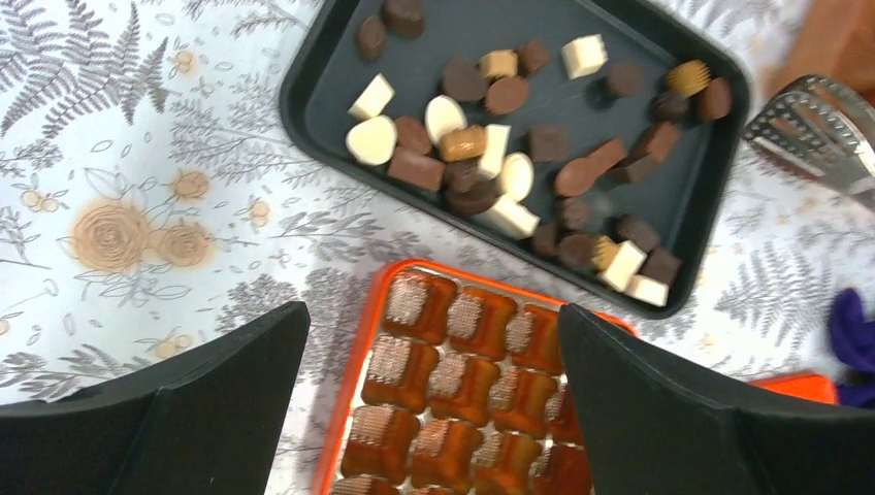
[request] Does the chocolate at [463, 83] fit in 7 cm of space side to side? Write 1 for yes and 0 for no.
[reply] 1
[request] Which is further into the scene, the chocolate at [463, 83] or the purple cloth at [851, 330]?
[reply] The farther one is the purple cloth.
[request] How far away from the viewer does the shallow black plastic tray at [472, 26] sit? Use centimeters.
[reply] Estimated at 33.8 cm.
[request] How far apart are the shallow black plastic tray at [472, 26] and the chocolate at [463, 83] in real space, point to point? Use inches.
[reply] Around 2.3 in.
